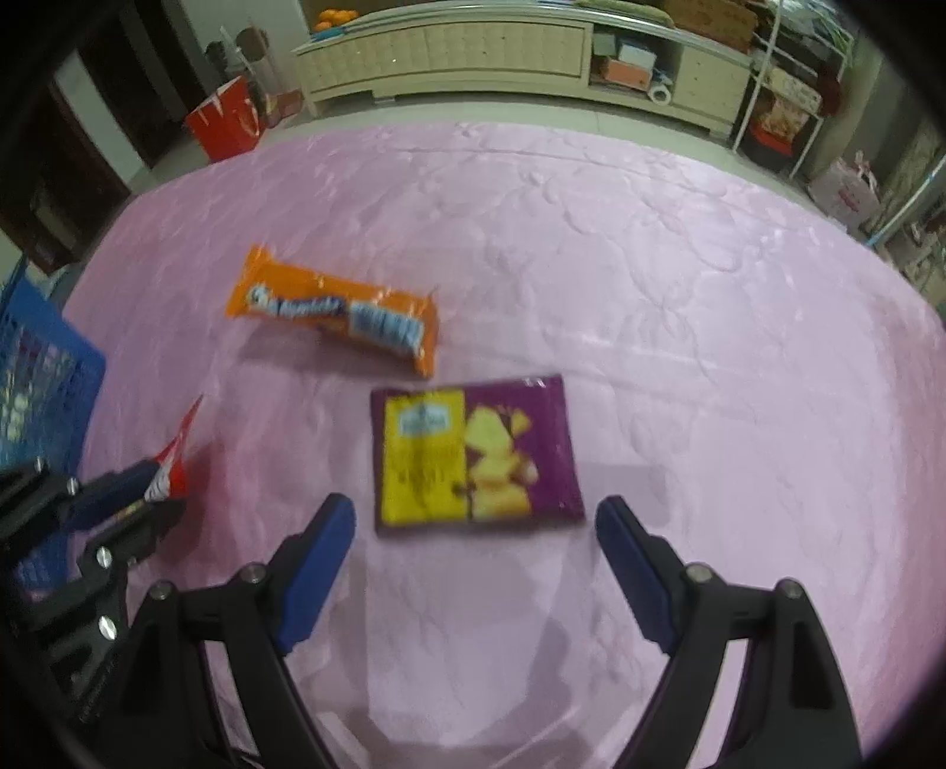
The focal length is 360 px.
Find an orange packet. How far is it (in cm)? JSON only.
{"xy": [395, 321], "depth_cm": 13.2}
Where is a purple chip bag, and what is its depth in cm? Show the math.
Location: (471, 452)
Edges: (474, 384), (480, 522)
Size in the image = sqrt((480 - 474)^2 + (522 - 384)^2) = 138 px
Actual size: about 4.8 cm
Distance from the camera = focal length * actual size / size in the image = 360 * 4.8 / 138 = 12.5 cm
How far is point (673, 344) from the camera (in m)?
0.14
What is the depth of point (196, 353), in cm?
16.2
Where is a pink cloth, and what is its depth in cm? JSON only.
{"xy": [757, 375], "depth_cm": 13.1}
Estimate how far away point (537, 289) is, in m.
0.15
